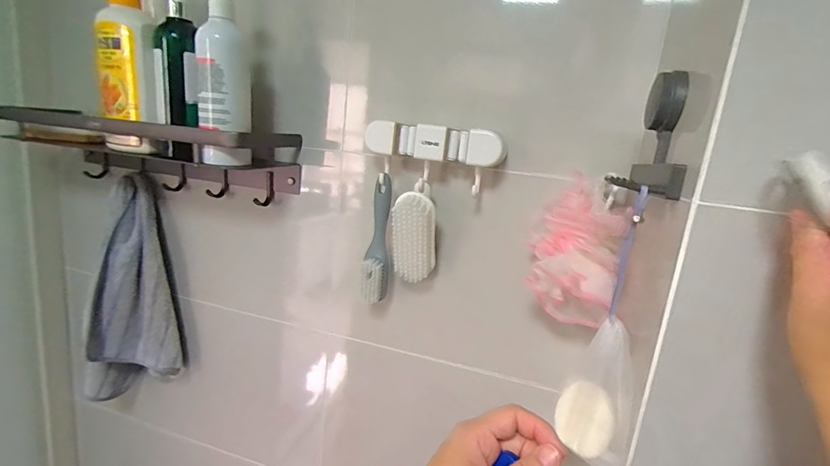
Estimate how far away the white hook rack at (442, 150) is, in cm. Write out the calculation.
Opposite edges: (379, 120), (492, 168)
True size across the line of sight ≈ 16.2 cm
Size in the image = sqrt((492 - 379)^2 + (168 - 120)^2) = 123 px
Focal length ≈ 400 px
Distance = focal length * true size / size in the image = 400 * 16.2 / 123 = 52.7 cm
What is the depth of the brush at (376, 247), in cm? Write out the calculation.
Opposite edges: (386, 173), (371, 304)
True size across the line of sight ≈ 18.8 cm
Size in the image = sqrt((386 - 371)^2 + (304 - 173)^2) = 132 px
Distance = focal length * true size / size in the image = 400 * 18.8 / 132 = 57.0 cm
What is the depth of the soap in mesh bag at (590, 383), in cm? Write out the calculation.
Opposite edges: (608, 316), (596, 465)
True size across the line of sight ≈ 14.6 cm
Size in the image = sqrt((608 - 596)^2 + (465 - 316)^2) = 149 px
Distance = focal length * true size / size in the image = 400 * 14.6 / 149 = 39.2 cm
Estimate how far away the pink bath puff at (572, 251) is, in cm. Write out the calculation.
Opposite edges: (588, 182), (555, 319)
True size across the line of sight ≈ 16.4 cm
Size in the image = sqrt((588 - 555)^2 + (319 - 182)^2) = 141 px
Distance = focal length * true size / size in the image = 400 * 16.4 / 141 = 46.5 cm
